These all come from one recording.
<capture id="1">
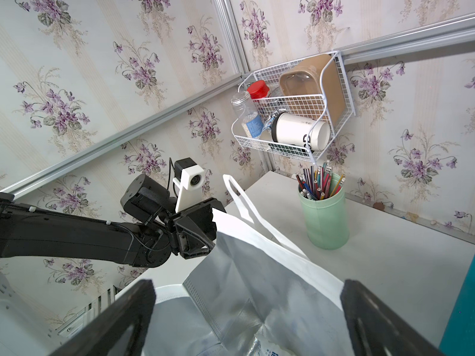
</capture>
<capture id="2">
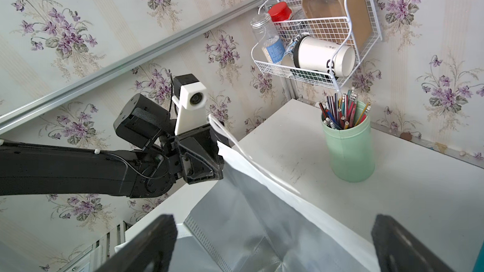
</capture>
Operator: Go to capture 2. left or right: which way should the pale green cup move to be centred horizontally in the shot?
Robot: Left
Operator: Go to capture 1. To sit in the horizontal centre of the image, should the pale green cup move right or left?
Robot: Left
